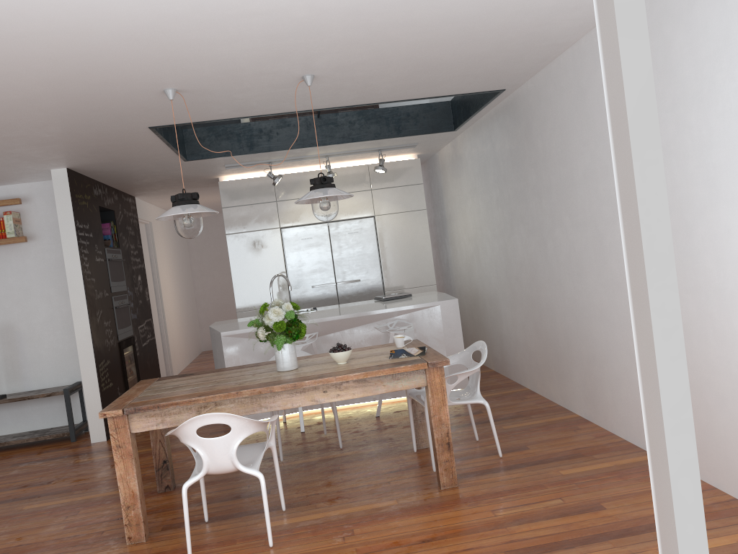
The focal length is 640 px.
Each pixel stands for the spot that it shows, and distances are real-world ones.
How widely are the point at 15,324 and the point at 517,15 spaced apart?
5.46m

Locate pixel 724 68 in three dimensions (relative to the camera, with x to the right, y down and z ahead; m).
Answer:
(1.51, -0.88, 2.71)

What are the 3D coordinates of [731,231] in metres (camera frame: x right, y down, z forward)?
(1.59, -0.20, 2.80)

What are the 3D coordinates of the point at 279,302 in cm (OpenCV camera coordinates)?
(-55, 16, 388)

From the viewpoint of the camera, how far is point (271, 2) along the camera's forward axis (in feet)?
9.10

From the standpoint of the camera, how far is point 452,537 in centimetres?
300

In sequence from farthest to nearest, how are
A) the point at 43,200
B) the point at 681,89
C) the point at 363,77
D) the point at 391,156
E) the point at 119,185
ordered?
the point at 391,156 > the point at 119,185 > the point at 43,200 > the point at 363,77 > the point at 681,89

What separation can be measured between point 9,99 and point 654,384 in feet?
11.9

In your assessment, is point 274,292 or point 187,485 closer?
point 187,485

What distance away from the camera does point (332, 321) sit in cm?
567

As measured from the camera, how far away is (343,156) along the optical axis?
722 cm

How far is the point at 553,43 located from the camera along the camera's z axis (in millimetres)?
3932

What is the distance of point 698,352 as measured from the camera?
316 centimetres

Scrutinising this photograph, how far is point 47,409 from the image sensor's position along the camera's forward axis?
6305 mm

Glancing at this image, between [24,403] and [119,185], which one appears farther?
[119,185]

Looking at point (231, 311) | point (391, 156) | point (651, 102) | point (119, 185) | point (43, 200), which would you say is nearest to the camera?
point (651, 102)

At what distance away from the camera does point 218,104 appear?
14.1 feet

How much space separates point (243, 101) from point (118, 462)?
2.41 m

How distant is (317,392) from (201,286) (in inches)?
348

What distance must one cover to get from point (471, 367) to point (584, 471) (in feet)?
3.19

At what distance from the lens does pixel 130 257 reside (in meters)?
7.58

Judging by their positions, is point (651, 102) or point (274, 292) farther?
point (274, 292)

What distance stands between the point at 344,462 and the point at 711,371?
92.6 inches
